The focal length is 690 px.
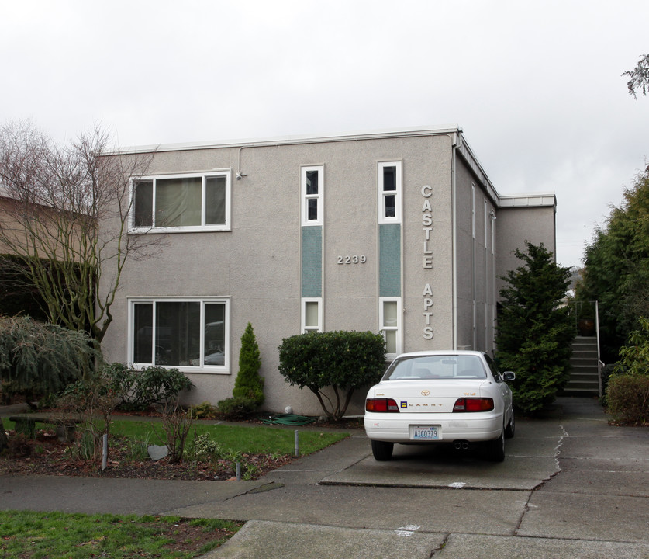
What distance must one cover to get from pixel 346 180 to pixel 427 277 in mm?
2629

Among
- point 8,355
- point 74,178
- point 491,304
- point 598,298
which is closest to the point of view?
point 8,355

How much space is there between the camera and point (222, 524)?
624cm

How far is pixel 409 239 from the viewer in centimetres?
1388

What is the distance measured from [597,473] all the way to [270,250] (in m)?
8.29

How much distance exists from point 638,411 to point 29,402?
11864 mm

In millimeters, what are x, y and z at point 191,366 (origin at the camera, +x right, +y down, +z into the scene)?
(-2886, 1871, 14984)

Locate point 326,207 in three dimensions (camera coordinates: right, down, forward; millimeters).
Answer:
(32, -1491, 14391)

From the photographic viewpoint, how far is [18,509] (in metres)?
7.09

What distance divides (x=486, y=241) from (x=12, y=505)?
44.9ft

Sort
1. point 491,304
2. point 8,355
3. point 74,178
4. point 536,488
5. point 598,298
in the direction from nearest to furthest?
point 536,488 < point 8,355 < point 74,178 < point 491,304 < point 598,298

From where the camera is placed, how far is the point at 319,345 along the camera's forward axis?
12828 mm

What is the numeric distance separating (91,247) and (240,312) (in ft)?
11.2

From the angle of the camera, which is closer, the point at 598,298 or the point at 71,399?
the point at 71,399

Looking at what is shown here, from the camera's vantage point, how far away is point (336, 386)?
512 inches

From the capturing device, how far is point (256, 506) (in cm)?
688

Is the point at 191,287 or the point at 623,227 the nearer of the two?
the point at 191,287

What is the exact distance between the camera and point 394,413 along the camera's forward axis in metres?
8.55

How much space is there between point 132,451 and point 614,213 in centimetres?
1982

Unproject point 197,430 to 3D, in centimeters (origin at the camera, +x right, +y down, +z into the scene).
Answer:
(-220, 261, 1198)

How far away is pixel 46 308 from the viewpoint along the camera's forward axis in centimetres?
1591

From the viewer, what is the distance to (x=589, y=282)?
25.4 m

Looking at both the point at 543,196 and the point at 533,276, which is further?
the point at 543,196
